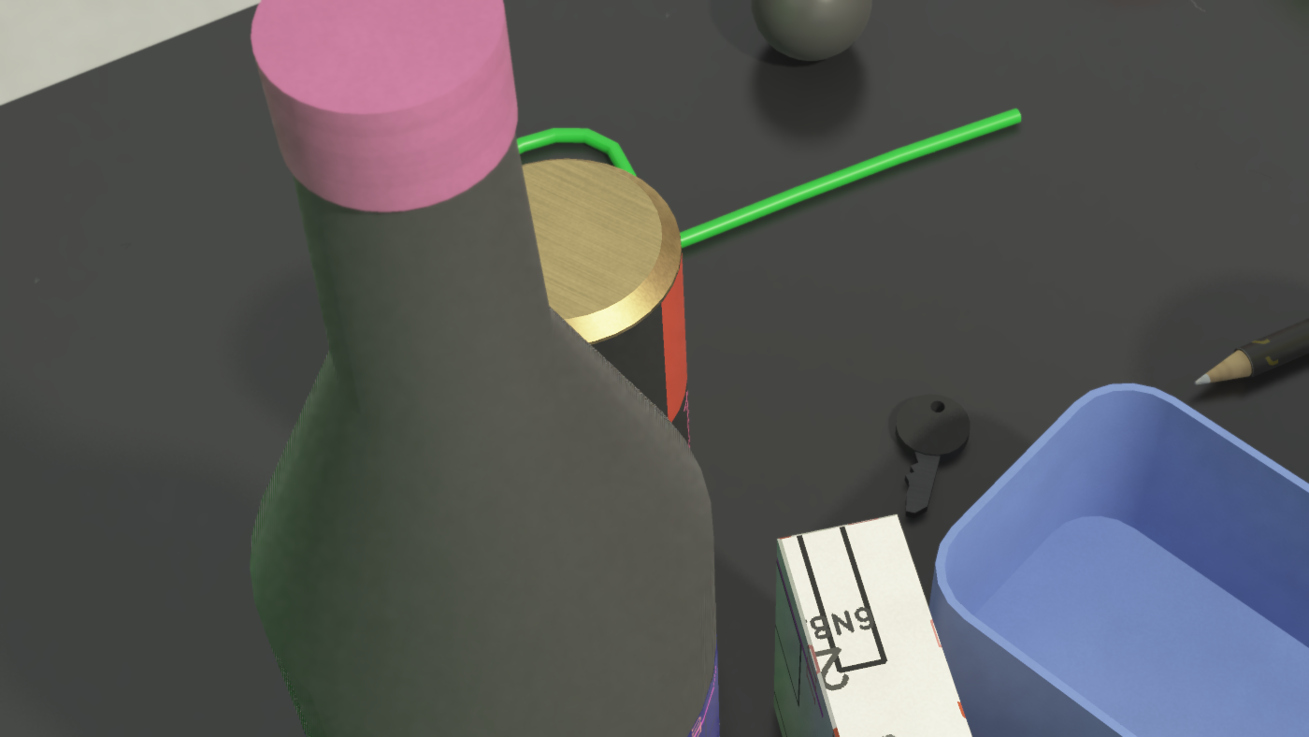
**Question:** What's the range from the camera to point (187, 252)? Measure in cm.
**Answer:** 61.4 cm

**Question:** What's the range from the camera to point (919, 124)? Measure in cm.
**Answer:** 63.4 cm

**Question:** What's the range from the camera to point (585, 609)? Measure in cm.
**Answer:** 30.3 cm

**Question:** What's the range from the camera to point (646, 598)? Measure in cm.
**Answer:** 31.1 cm

